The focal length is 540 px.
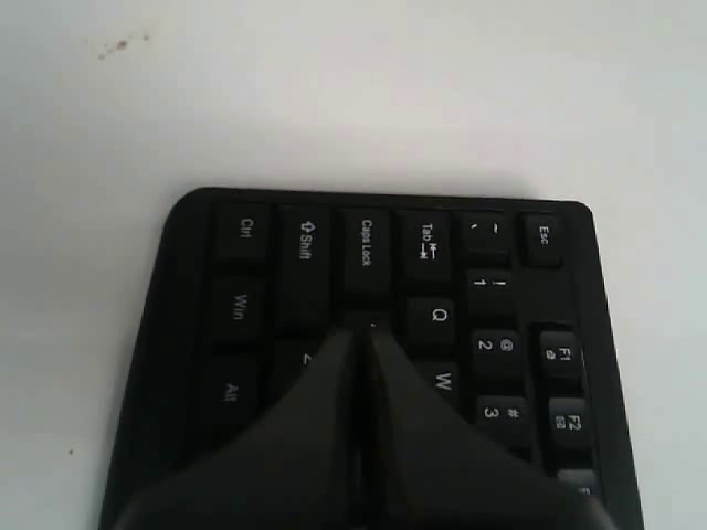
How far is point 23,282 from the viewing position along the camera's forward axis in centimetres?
17.2

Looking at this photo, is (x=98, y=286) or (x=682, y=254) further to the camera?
(x=682, y=254)

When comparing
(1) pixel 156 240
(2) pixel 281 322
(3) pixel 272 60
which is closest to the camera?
(2) pixel 281 322

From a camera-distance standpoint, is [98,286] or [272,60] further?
[272,60]

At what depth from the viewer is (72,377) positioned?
164 millimetres

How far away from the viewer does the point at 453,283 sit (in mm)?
166

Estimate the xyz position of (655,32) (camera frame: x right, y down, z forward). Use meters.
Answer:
(0.131, -0.091, 0.238)

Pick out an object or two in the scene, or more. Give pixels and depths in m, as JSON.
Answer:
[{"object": "keyboard", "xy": [254, 243], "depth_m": 0.165}]

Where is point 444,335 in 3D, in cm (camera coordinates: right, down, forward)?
(2.7, 2.7, 16.0)

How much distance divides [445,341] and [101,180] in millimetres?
126

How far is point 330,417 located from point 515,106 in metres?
0.17

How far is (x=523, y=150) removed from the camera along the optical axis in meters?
0.21

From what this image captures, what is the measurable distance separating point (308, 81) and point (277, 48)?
0.02 m

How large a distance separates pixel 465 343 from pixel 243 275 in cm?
6.9

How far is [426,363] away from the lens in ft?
0.51

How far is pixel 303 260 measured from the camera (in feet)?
0.54

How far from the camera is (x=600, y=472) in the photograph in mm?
151

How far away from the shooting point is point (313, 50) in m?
0.21
